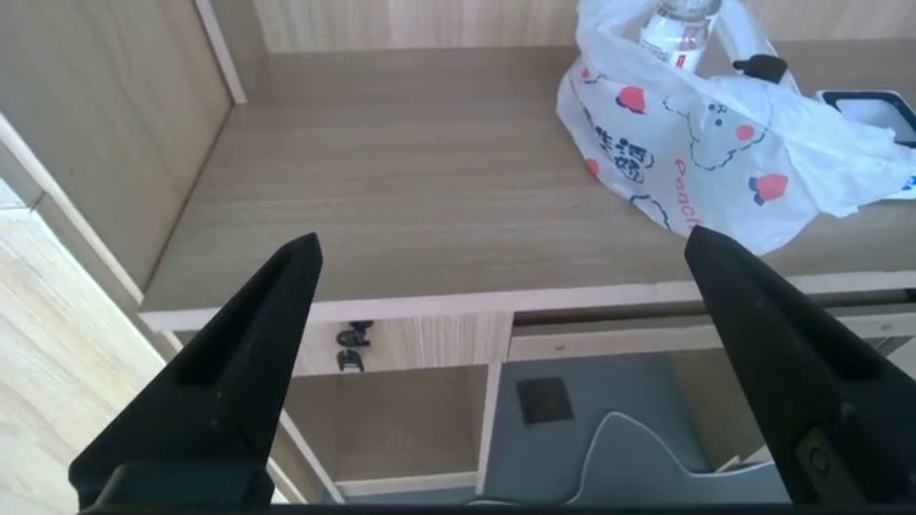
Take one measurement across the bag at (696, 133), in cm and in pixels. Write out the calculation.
Physical size: about 25.4 cm
Opposite edges: (572, 66), (845, 215)
Apparent size = sqrt((845 - 572)^2 + (215 - 66)^2) = 311 px
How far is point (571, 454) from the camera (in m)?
0.910
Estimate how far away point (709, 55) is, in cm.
45.0
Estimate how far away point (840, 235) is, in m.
0.427
